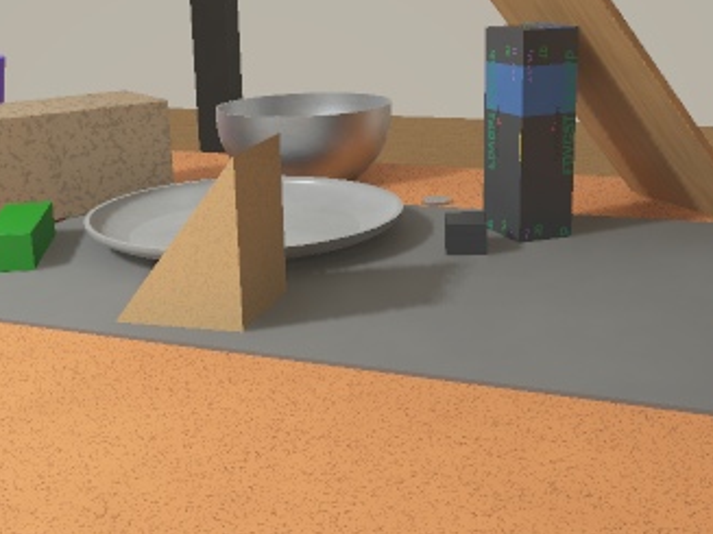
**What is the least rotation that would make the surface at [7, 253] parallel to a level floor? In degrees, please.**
90

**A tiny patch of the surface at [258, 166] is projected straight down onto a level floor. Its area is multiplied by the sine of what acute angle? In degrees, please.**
0

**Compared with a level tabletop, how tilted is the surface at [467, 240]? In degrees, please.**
90

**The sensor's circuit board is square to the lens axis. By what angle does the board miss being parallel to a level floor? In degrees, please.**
73

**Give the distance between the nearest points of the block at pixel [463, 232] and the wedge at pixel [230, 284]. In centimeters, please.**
9.5

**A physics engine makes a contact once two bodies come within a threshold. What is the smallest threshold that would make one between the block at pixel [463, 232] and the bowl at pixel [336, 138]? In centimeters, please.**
14.4

